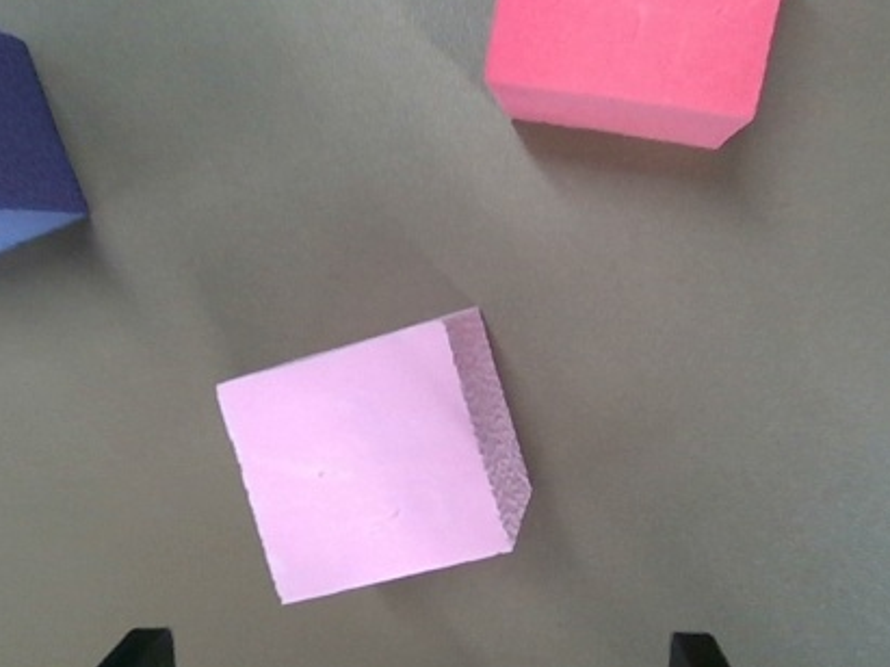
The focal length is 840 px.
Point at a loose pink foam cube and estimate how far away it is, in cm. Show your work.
Pixel: (375, 458)
Opposite edges: (346, 347), (415, 575)
Apparent span = √((415 - 346)² + (575 - 347)²) = 238 px
Actual span ≈ 5.9 cm
Depth = focal length × actual span / apparent span = 840 × 5.9 / 238 = 20.8 cm
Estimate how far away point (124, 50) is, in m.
0.262
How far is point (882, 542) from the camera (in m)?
0.250
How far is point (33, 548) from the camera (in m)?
0.291
